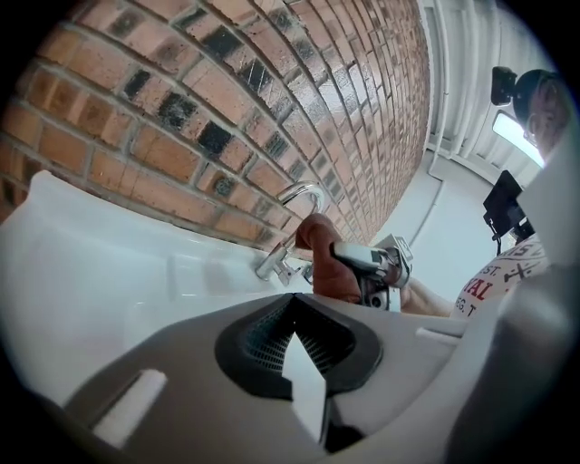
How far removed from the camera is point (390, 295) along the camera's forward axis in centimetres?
17.0

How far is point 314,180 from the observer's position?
0.36m

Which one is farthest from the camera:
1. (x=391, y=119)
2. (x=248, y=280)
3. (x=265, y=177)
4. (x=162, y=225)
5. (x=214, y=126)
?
(x=391, y=119)

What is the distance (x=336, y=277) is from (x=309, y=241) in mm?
68

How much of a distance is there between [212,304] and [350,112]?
0.55 m

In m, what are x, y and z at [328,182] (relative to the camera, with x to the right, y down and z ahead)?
(0.116, -0.147, 0.400)

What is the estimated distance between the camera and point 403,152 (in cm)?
65.7

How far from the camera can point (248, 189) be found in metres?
0.26

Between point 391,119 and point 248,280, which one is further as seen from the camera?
point 391,119

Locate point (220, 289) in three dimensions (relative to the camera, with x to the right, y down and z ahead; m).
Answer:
(-0.139, 0.118, 0.242)

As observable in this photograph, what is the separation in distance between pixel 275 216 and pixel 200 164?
0.21m

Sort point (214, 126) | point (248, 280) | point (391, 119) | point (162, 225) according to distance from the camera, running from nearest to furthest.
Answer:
point (214, 126), point (162, 225), point (248, 280), point (391, 119)

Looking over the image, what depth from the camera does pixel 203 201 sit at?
22.2 centimetres

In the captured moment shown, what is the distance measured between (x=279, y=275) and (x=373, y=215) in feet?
2.94

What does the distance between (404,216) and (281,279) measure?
1574 mm

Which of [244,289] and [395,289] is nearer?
[395,289]

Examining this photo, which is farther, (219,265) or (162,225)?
(219,265)

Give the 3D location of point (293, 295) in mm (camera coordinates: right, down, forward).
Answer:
(2, 50, 99)

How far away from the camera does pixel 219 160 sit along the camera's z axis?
7.86 inches

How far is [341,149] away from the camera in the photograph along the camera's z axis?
1.143 ft

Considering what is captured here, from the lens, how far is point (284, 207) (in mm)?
351

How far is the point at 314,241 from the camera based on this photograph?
0.628ft

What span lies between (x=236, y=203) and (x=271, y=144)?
0.442 feet
